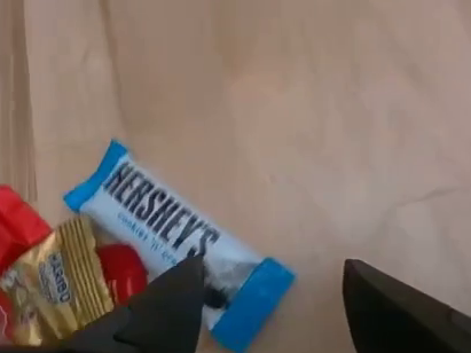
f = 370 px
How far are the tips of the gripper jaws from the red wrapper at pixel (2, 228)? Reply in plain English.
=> The Euclidean distance from the gripper fingertips to the red wrapper at pixel (2, 228) is 12.0cm.
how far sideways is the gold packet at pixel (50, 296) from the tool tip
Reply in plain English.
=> The side-to-side move that centers the gripper on the gold packet at pixel (50, 296) is 7.9cm left.
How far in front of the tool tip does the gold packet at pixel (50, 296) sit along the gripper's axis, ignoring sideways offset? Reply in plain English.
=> Only counting the approach direction, the gold packet at pixel (50, 296) is forward of the fingertip plane by 1.6cm.
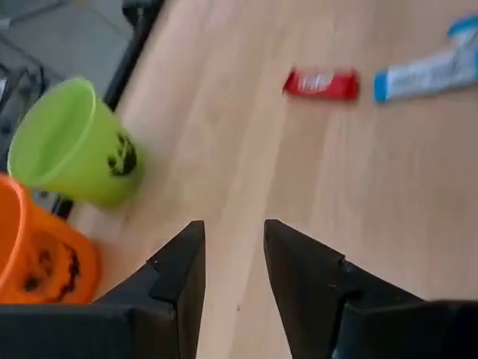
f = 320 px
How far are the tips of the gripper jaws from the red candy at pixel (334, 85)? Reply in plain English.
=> The Euclidean distance from the gripper fingertips to the red candy at pixel (334, 85) is 29.7cm.
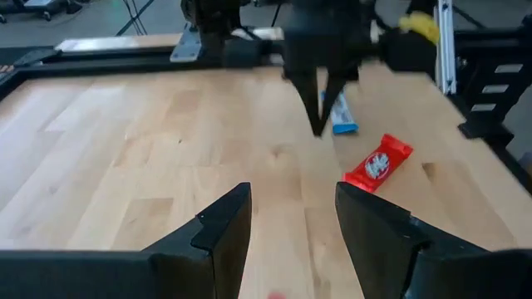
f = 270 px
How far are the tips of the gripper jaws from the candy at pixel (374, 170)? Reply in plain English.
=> The Euclidean distance from the gripper fingertips to the candy at pixel (374, 170) is 21.5cm.
